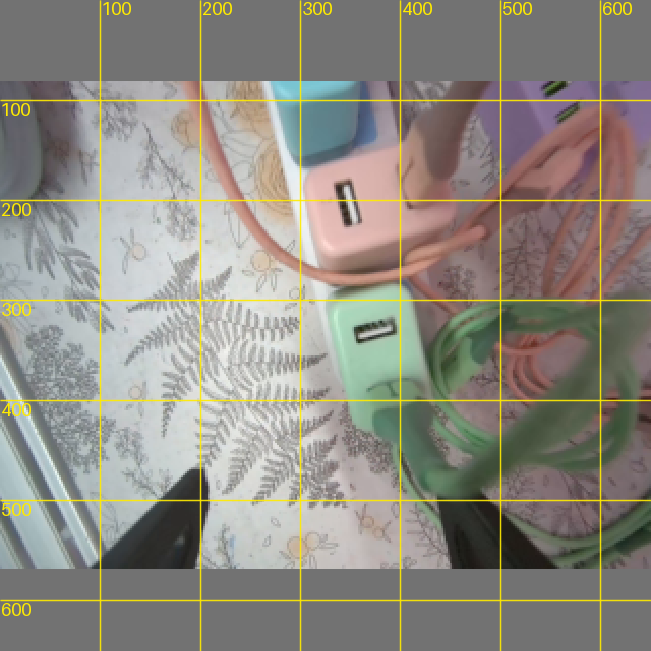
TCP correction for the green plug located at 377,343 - right: 1.7 centimetres; up: 4.1 centimetres
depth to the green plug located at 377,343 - 8.9 centimetres
